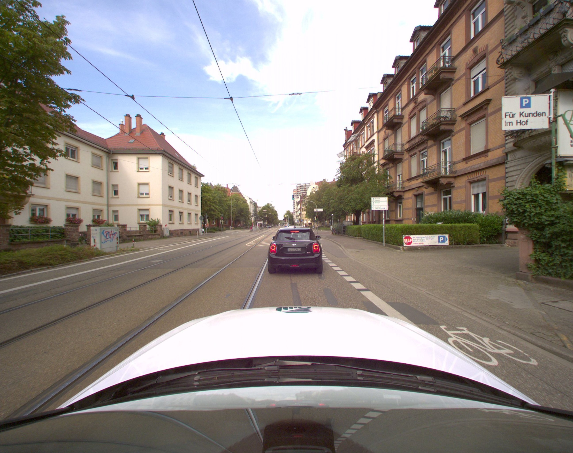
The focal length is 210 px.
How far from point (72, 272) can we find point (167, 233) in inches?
769

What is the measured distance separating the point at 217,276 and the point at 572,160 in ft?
30.1

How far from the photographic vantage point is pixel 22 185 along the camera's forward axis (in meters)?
8.32

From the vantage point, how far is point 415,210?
19457 millimetres

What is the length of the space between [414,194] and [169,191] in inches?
1092

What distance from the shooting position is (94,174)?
23022 millimetres

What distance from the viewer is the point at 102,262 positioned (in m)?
9.45

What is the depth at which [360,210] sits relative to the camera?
23262 millimetres

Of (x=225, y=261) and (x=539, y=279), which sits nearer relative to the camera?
(x=539, y=279)

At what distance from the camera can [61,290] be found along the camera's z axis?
5.29 metres

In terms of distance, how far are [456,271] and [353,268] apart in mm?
2981

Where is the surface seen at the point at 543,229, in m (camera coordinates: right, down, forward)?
(5.61, 0.09, 4.76)

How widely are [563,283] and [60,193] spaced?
30.8 m

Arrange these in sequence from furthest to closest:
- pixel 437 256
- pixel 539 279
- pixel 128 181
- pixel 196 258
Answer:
pixel 128 181 > pixel 196 258 > pixel 437 256 > pixel 539 279

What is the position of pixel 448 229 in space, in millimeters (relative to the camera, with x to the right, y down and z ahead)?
(8289, 241, 11236)

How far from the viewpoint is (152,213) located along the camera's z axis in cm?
2505

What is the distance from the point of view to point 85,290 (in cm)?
535

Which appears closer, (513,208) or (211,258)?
(513,208)

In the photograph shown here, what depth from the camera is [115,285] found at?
569 cm

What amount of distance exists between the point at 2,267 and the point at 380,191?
913 inches

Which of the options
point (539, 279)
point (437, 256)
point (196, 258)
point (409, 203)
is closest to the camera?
point (539, 279)

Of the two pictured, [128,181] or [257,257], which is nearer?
[257,257]

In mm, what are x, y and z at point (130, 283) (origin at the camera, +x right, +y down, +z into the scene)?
(-4440, 1587, 5942)
